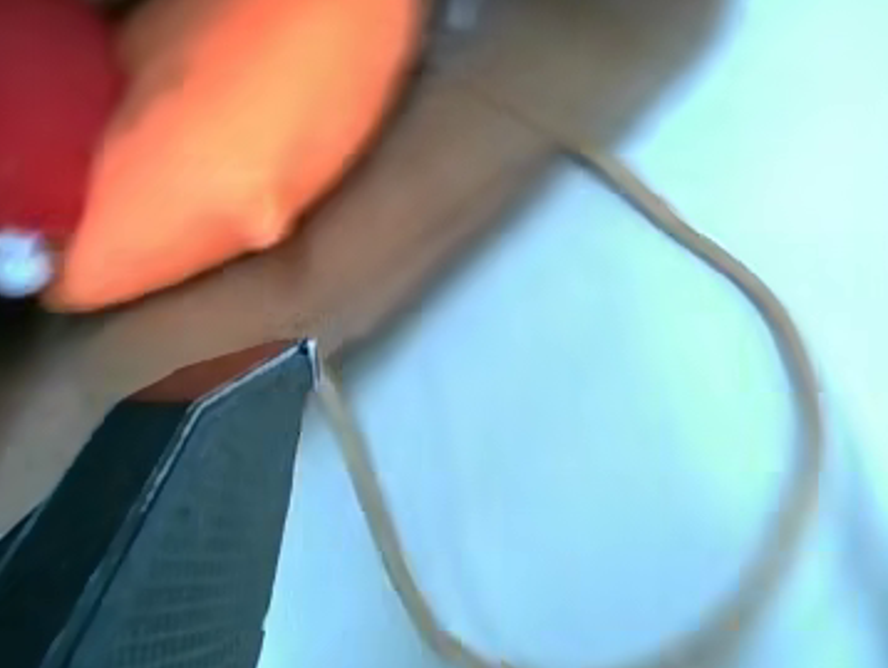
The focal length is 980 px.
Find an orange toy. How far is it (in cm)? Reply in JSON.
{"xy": [269, 60], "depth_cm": 19.0}
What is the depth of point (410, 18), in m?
0.204
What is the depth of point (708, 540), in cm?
14.8
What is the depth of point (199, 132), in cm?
18.5
